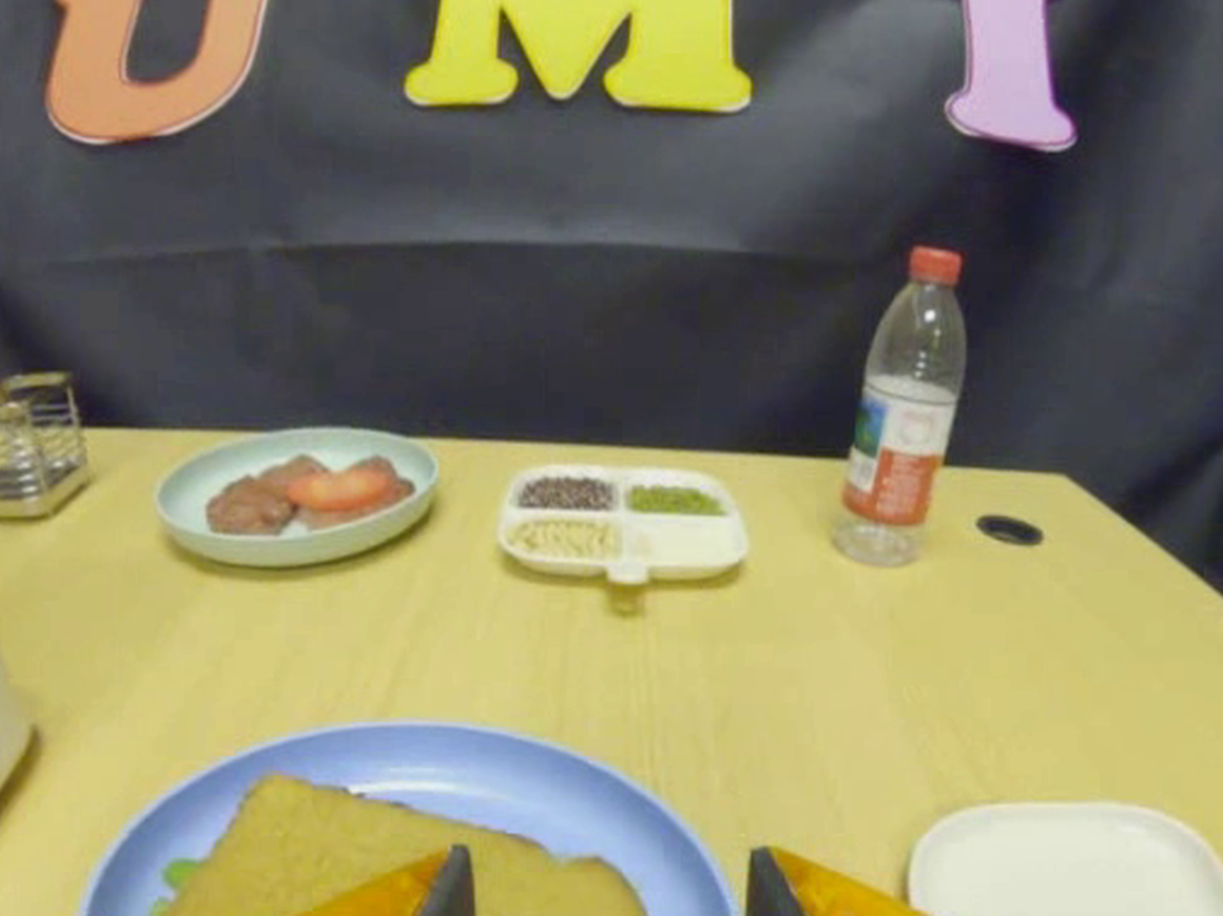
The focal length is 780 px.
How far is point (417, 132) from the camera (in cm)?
67.6
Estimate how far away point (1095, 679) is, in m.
0.401
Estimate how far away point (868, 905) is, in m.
0.112
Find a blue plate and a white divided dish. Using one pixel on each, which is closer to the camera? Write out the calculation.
Blue plate: at (674, 890), depth ~ 22.3 cm
White divided dish: at (626, 522), depth ~ 52.8 cm
Compare the depths: 22.3 < 52.8
Closer to the camera: blue plate
